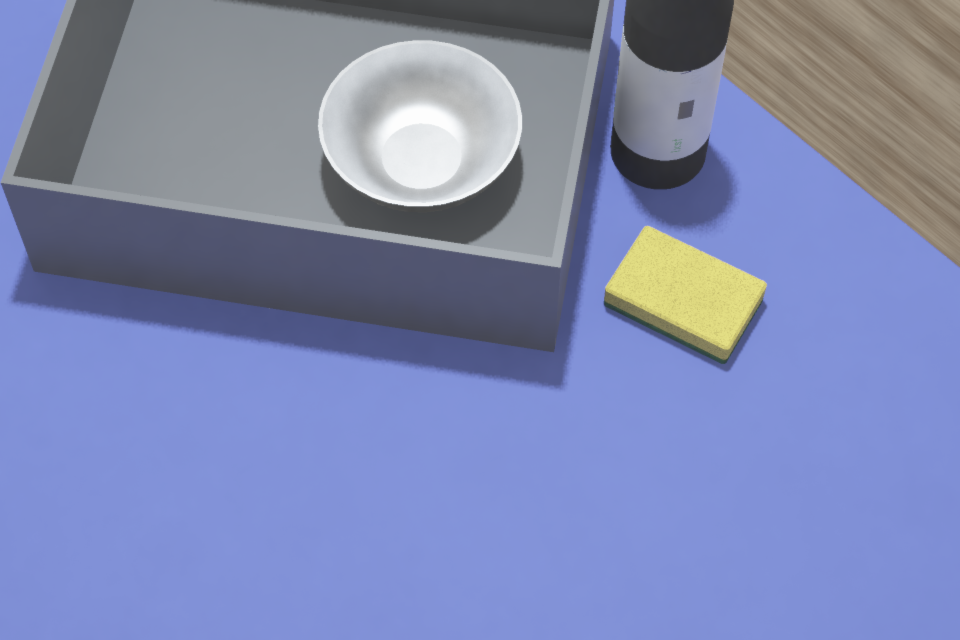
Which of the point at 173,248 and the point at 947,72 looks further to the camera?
the point at 947,72

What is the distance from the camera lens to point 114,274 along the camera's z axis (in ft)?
4.736

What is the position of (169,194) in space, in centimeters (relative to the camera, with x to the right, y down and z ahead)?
(-24.1, -9.7, 149.4)

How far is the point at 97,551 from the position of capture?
1.347 m

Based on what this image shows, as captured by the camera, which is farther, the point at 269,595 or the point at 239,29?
the point at 239,29

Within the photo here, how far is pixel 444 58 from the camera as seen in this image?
1.513 m

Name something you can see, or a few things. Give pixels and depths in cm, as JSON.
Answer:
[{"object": "sponge", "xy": [684, 294], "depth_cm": 142.5}]

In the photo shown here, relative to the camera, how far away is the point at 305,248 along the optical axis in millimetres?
1362

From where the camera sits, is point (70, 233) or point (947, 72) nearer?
point (70, 233)

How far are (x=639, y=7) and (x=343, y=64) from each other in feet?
1.012

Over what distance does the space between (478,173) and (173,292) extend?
0.825 ft

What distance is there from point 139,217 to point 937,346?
59.3 cm

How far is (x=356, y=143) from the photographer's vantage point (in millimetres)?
1504

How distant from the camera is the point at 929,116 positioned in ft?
6.201

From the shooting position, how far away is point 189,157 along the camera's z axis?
151.1cm

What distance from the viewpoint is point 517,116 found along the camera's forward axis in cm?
147.2

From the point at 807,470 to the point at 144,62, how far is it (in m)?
0.623

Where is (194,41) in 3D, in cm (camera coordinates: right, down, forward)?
(-23.3, -22.7, 156.9)
